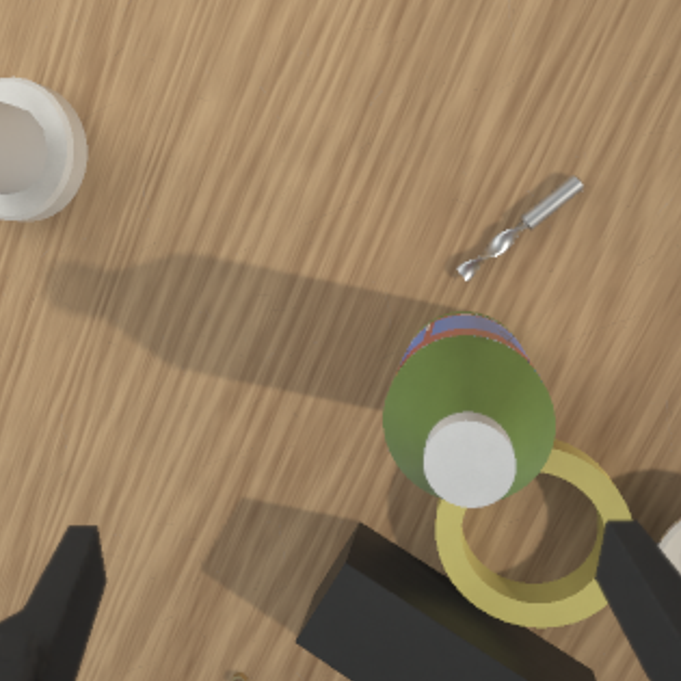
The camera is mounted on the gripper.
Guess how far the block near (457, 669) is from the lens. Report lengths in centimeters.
The depth is 39.0 cm.
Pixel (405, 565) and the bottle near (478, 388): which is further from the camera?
Pixel (405, 565), by depth.
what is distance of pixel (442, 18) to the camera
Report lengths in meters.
Approximately 0.404 m.
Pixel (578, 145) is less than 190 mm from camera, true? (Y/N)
N.
